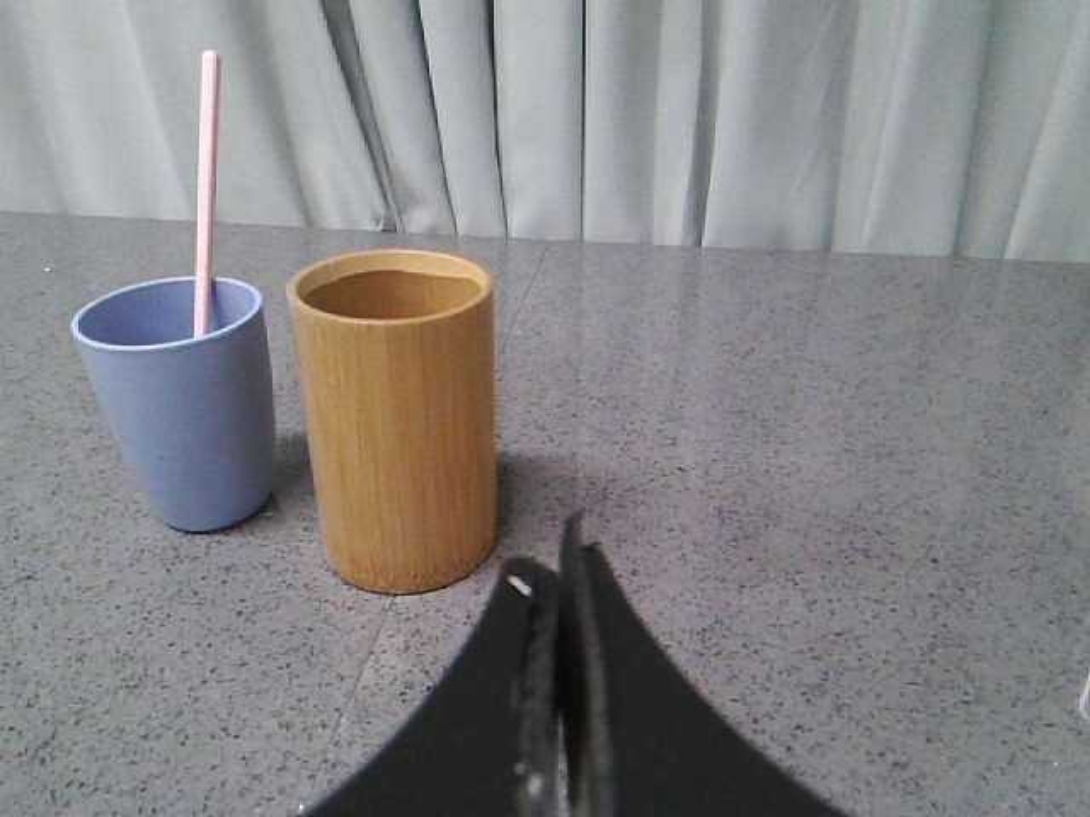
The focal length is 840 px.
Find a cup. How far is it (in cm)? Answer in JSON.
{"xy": [402, 526], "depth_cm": 34.9}
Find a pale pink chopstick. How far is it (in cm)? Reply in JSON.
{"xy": [210, 60], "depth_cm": 36.2}
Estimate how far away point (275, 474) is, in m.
0.448
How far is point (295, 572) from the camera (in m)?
0.379
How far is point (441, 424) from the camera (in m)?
0.333
